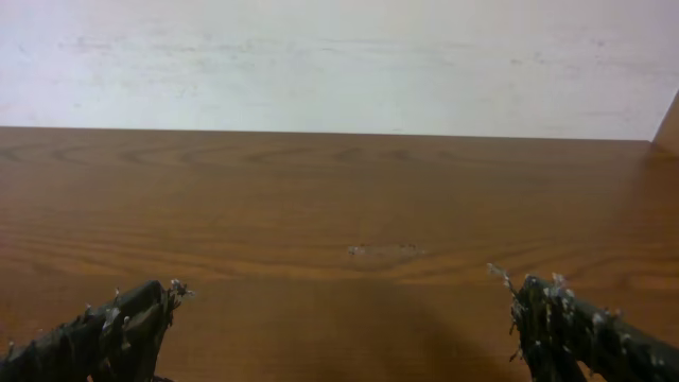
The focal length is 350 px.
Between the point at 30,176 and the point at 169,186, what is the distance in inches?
8.04

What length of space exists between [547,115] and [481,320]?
1.508 ft

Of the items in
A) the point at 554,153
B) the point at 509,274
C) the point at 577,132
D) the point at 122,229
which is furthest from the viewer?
the point at 577,132

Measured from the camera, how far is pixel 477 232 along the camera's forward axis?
1.268 feet

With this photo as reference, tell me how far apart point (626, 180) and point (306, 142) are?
0.482m

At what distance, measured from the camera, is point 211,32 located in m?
0.536

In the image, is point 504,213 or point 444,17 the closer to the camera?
point 504,213

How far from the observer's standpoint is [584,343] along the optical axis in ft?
0.225

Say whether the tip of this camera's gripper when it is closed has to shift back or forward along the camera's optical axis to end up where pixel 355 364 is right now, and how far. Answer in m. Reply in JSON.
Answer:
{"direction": "forward", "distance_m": 0.160}

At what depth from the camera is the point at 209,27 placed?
53.2 centimetres

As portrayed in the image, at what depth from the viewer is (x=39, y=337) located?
0.879 ft

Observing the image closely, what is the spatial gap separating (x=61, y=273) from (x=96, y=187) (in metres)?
0.163

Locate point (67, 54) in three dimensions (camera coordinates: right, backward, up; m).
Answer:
(-0.439, -0.557, 0.220)

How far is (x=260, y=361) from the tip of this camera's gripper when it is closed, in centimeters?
19.4

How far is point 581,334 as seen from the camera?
69mm

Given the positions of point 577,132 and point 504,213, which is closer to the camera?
point 504,213

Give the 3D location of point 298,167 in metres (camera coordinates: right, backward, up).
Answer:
(-0.055, -0.509, 0.033)

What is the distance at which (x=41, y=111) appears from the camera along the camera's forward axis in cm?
61.0

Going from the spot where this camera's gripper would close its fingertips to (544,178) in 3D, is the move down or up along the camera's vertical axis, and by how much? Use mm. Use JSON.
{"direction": "up", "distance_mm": 50}

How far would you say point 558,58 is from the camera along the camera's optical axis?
1.791 ft

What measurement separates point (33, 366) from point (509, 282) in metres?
0.347

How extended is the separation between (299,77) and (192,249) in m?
0.338

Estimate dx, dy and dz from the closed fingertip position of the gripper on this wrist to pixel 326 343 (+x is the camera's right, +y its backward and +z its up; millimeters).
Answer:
(-8, -174, -86)

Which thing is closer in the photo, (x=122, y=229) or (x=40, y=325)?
(x=40, y=325)

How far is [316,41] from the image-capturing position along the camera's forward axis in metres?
0.541

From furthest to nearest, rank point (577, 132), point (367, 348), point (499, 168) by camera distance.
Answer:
point (577, 132) > point (499, 168) > point (367, 348)

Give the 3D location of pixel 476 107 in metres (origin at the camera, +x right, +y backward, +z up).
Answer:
(0.242, -0.590, 0.140)
